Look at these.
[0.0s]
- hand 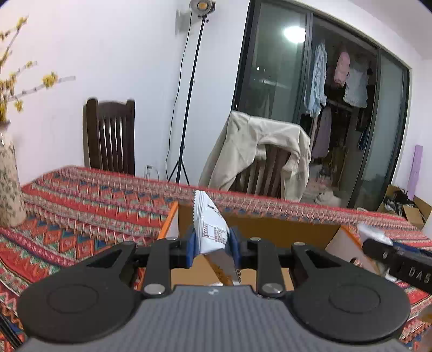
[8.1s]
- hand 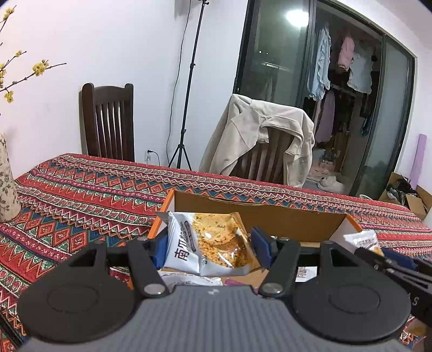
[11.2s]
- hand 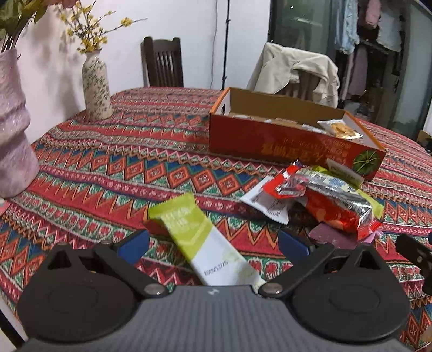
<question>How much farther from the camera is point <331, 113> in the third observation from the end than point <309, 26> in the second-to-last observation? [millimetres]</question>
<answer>1597 millimetres</answer>
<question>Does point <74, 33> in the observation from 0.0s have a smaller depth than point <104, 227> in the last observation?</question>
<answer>nope</answer>
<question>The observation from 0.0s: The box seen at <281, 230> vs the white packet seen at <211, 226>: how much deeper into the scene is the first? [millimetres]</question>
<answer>206 millimetres</answer>
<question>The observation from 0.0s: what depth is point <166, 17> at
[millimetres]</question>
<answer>1086 millimetres</answer>
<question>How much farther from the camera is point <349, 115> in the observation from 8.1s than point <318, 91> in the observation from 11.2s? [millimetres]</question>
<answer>2070 millimetres</answer>
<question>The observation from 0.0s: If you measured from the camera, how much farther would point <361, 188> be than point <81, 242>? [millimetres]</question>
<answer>1916 millimetres</answer>
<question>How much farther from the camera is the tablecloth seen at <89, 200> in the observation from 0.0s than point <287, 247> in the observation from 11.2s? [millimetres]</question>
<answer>285 millimetres</answer>
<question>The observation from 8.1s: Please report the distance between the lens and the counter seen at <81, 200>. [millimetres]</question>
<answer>343 millimetres</answer>
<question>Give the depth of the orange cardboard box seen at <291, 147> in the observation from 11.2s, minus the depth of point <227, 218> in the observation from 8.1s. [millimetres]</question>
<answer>153 millimetres</answer>
